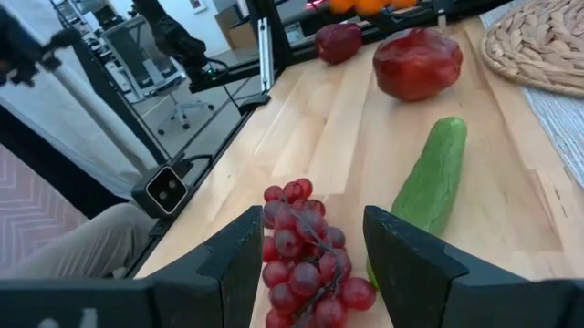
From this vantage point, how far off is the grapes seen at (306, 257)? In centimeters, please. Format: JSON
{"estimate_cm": 19.4}
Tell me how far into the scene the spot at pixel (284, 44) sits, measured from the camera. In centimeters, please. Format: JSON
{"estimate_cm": 62.5}
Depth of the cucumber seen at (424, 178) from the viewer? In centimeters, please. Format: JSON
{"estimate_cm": 20.6}
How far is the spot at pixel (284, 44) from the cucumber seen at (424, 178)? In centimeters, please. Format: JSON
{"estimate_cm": 50.8}
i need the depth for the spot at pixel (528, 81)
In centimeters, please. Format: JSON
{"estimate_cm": 28.5}
